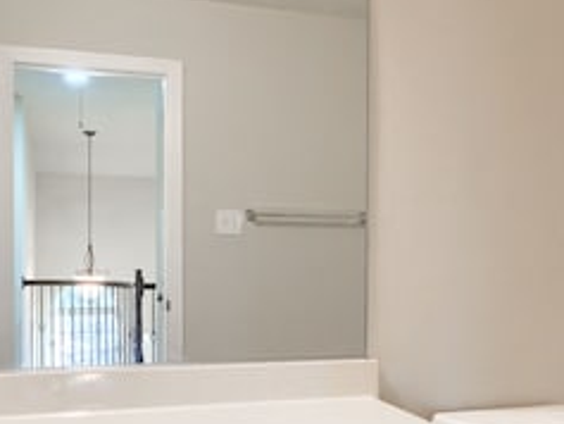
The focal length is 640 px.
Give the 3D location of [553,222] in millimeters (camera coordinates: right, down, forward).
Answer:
(829, 41, 1982)

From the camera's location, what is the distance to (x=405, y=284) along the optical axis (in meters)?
1.81

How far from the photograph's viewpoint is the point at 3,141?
1.55 metres

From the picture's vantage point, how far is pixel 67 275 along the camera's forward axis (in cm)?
157

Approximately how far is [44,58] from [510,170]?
52.7 inches

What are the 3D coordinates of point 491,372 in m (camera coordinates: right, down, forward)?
(0.62, 0.48, 1.88)

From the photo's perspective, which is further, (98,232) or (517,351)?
(517,351)

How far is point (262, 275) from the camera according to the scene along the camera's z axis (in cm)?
172

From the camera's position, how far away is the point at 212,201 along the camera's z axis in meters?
1.72

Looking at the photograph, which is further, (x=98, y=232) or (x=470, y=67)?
(x=470, y=67)

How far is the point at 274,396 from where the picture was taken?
167 cm

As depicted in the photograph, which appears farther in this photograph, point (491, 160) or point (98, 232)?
point (491, 160)

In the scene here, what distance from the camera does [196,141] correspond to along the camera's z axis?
1.72m

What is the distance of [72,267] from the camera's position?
159 cm

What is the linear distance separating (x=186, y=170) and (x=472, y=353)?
0.98m

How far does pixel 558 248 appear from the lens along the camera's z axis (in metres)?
1.98

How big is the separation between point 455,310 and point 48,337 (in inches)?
44.4

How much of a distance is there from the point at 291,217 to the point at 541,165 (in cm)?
81

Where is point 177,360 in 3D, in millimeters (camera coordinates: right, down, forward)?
(-273, 391, 1623)

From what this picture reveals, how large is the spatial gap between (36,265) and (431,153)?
1.12 metres

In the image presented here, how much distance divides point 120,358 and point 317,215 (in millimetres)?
647
